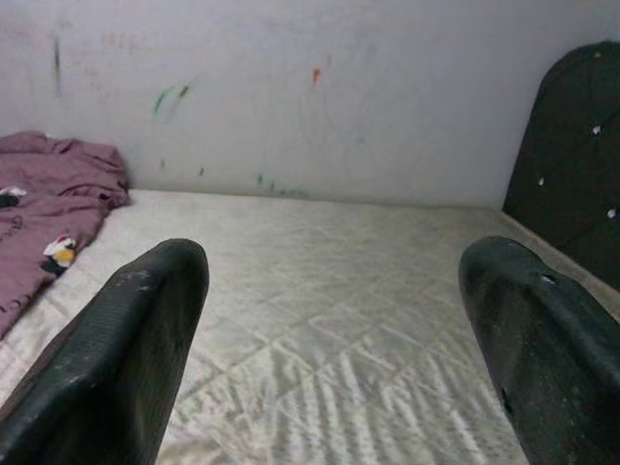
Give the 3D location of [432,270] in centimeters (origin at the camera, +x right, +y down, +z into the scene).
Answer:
(29.3, 9.1, 100.6)

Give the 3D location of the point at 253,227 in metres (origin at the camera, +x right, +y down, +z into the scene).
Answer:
(-0.149, -0.012, 1.111)

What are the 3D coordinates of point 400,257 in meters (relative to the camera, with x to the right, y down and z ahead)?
(0.226, 0.062, 1.055)

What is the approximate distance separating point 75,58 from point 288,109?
593mm

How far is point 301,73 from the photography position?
1.222 meters

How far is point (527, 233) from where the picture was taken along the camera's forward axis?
1.286 metres

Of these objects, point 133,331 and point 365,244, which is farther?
point 365,244

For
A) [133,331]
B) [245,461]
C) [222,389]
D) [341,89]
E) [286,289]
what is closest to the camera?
[133,331]

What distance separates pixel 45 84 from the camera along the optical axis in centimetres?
115.6

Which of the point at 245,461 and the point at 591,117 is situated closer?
the point at 245,461

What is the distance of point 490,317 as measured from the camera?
0.290 ft

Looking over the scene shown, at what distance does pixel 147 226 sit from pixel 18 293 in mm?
361

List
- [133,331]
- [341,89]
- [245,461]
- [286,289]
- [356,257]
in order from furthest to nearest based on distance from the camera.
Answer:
[341,89], [356,257], [286,289], [245,461], [133,331]

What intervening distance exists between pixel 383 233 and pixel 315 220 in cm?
19.6

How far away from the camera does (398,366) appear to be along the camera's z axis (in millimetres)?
691

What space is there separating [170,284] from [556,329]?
0.066 metres

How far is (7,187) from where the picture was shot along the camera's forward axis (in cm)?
101.6

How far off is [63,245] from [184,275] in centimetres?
93.5

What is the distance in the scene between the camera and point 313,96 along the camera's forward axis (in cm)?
125.0

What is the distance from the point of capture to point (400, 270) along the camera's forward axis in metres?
0.988

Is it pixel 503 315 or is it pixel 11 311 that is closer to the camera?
pixel 503 315

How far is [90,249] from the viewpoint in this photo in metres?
0.924

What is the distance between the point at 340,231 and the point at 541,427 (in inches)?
42.37
